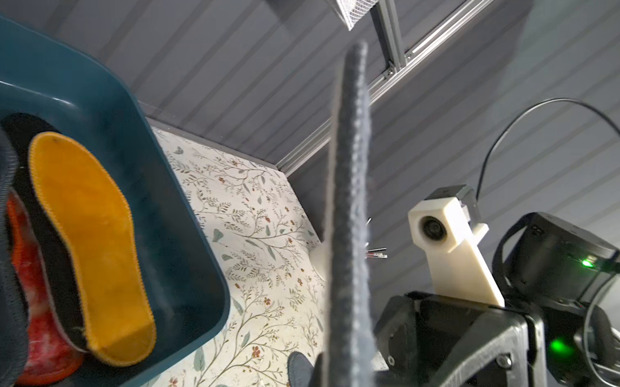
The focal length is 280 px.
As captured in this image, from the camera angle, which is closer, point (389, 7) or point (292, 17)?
point (292, 17)

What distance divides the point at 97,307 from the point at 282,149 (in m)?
0.623

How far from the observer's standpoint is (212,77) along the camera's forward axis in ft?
1.723

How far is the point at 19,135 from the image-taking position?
0.282 meters

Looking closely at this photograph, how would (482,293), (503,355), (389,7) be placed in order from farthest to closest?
(389,7)
(482,293)
(503,355)

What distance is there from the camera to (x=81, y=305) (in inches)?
9.45

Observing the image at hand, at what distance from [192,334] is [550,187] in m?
0.758

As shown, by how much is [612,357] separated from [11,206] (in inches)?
19.68

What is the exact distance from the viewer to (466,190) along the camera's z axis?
174mm

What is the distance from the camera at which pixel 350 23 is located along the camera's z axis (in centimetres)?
40.8

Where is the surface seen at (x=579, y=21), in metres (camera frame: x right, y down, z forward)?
(0.621, -0.369, 0.600)

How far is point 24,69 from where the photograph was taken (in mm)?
336

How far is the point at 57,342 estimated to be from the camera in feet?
0.738

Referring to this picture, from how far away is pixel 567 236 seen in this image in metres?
0.185

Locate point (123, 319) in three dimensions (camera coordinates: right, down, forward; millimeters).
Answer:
(-168, 108, 260)

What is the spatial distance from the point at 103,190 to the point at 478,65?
80.4 centimetres

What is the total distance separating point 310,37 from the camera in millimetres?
565

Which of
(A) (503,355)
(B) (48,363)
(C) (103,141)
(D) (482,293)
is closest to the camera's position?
(A) (503,355)

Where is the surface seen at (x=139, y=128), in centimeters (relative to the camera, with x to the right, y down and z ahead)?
(-20.7, -7.3, 36.4)

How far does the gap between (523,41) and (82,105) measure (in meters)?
0.879

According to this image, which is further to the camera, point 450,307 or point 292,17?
point 292,17

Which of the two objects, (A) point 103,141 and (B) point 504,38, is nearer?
(A) point 103,141

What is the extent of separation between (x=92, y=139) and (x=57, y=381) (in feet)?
0.847
